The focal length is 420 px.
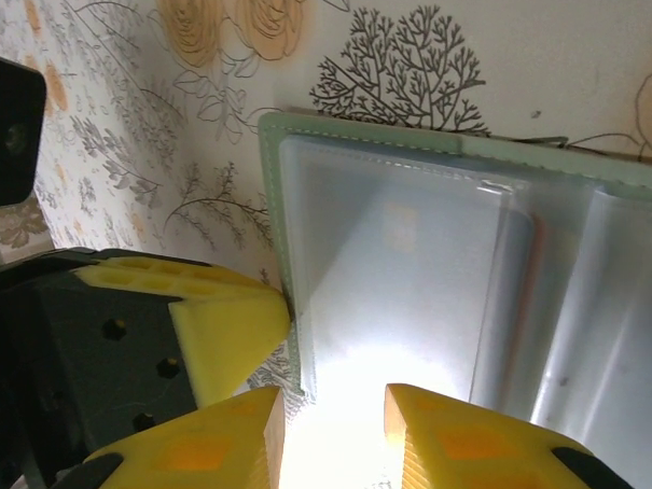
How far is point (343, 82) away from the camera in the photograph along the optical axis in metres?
0.10

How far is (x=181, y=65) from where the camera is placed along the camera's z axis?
0.15m

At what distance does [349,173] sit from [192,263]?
8.3cm

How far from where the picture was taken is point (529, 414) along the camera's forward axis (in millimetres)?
85

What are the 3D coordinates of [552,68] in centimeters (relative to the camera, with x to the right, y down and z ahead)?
(3.7, -2.9, 6.8)

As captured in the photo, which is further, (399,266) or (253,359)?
(253,359)

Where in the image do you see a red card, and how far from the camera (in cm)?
[530,275], 7.4 cm

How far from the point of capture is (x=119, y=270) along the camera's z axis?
131 millimetres

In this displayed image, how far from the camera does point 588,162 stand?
6.8cm

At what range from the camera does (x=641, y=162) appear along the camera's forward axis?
64mm

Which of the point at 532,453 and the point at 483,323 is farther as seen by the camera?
the point at 483,323

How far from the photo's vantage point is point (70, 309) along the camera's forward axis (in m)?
0.11

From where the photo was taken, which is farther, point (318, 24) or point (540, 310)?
point (318, 24)

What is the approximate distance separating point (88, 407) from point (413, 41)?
0.12 metres

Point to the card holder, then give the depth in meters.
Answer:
(413,234), 0.088 meters

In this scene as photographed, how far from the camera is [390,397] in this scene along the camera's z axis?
84 millimetres

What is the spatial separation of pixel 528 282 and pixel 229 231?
118 mm

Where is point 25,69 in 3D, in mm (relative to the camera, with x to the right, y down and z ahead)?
(-89, -52, 125)

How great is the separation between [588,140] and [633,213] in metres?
0.01
